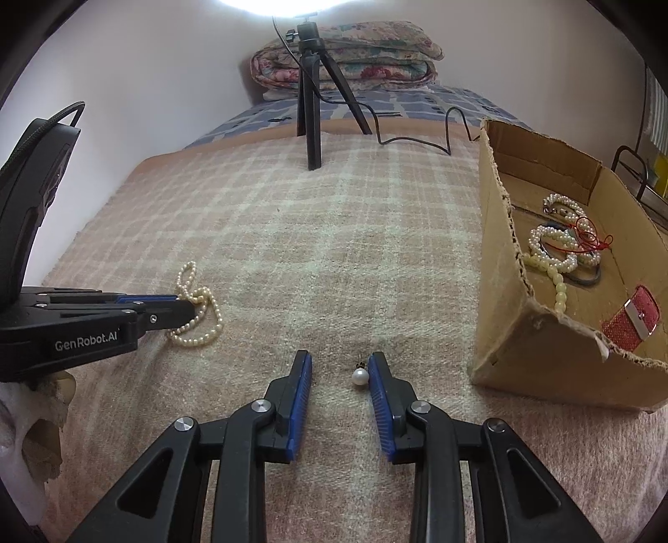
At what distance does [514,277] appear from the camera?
0.070m

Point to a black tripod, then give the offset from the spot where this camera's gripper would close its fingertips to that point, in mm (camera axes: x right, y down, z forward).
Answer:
[311,125], offset (-30, -231, 130)

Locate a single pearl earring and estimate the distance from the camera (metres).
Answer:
[359, 377], 0.113 metres

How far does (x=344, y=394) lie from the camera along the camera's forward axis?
11.2cm

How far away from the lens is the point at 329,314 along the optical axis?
14.2 centimetres

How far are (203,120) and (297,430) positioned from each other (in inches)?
36.27

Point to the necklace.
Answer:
[196, 341]

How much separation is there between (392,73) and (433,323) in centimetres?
103.5

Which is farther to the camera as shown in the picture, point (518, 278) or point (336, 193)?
point (336, 193)

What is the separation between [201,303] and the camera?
0.515 ft

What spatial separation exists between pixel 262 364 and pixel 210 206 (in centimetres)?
20.0

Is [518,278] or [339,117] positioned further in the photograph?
[339,117]

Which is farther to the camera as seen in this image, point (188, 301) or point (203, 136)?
point (203, 136)

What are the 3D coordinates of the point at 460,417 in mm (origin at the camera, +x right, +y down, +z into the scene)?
(57, 58, 97)

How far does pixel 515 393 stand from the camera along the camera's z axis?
0.311 ft

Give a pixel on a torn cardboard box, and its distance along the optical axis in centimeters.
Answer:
(501,313), 8.2 centimeters

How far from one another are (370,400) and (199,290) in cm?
13.4

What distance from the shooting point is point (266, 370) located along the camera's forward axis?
4.88 inches

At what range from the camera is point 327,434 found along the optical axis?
101mm

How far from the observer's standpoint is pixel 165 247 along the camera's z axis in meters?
0.210

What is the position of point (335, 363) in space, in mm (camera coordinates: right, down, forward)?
(0, 36, 123)

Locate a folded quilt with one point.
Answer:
(347,54)

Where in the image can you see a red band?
[633,320]
